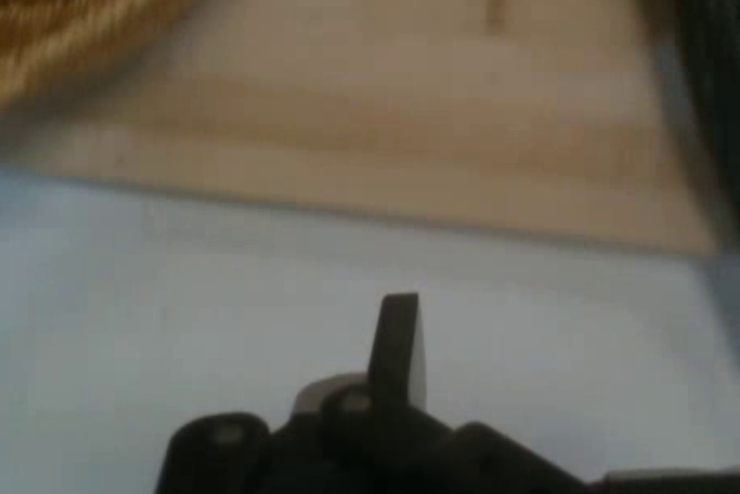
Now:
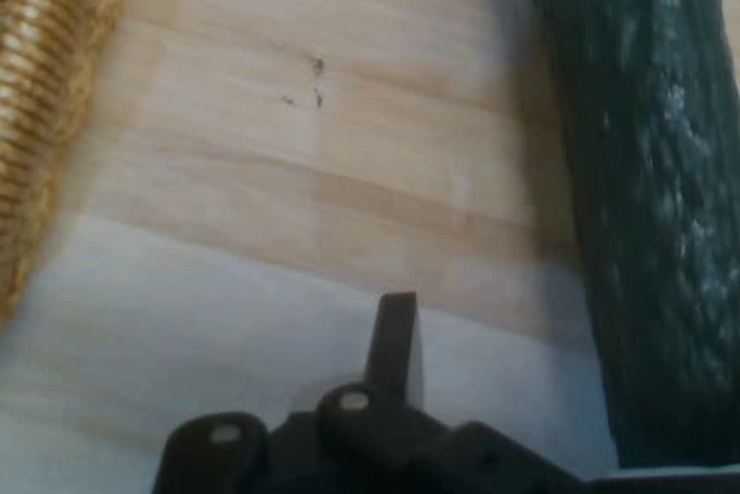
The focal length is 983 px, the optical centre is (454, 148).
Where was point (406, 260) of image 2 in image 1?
out of view
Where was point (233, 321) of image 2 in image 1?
out of view
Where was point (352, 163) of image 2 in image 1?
out of view
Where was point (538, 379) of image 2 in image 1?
out of view
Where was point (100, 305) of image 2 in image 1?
out of view
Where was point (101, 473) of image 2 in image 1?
out of view
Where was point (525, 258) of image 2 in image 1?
out of view
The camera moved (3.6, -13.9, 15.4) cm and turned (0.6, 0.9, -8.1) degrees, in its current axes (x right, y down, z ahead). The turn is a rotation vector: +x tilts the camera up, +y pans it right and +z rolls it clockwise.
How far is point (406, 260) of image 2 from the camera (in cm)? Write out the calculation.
Match in image 1: out of view, so can't triangulate
Depth ≈ 22.7 cm
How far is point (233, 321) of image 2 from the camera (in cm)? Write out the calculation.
Match in image 1: out of view, so can't triangulate
Depth ≈ 22.8 cm
